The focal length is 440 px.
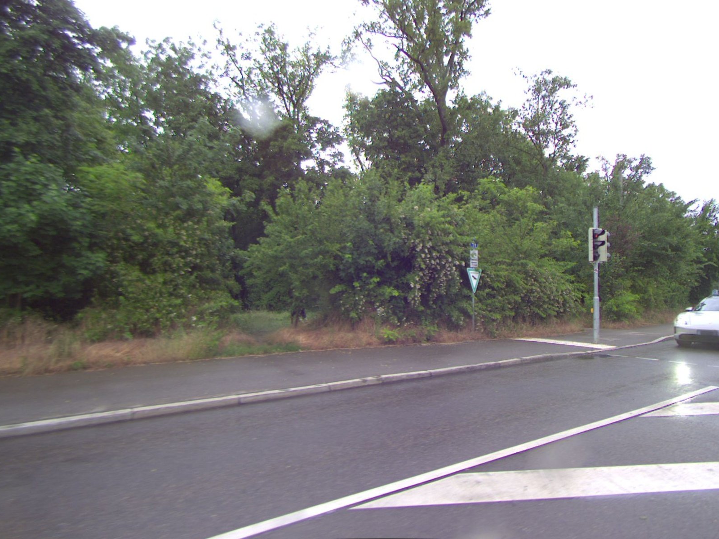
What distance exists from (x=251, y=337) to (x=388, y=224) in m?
4.83

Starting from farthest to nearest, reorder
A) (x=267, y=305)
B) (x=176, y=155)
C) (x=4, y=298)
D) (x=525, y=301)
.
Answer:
(x=267, y=305) → (x=525, y=301) → (x=176, y=155) → (x=4, y=298)

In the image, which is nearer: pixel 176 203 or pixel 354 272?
pixel 176 203

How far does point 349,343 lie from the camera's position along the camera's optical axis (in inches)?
444

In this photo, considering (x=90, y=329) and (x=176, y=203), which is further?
(x=176, y=203)

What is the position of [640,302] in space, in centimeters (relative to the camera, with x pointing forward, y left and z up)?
(2039, -1348, -153)

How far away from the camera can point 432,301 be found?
13.4 m

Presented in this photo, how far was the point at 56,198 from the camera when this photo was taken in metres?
9.36

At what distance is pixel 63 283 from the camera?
33.6 ft

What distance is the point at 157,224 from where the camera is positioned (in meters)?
11.4

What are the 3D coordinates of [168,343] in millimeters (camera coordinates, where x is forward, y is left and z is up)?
(9746, 4056, -1528)

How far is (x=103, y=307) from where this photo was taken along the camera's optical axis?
421 inches

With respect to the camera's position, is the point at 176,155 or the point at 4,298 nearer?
the point at 4,298

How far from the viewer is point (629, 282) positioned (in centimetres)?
2032

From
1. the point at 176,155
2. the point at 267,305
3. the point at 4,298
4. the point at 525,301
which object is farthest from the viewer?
the point at 267,305

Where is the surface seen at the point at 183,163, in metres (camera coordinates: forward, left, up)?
(12.29, 4.71, 2.74)

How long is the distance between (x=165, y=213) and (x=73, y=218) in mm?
2045

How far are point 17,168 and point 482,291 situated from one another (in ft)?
38.7

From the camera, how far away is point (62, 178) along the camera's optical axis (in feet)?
36.4

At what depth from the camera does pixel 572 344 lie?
11.3 meters

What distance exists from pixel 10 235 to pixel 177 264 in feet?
10.7

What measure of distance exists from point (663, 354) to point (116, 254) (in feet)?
42.1

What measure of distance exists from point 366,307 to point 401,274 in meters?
1.32
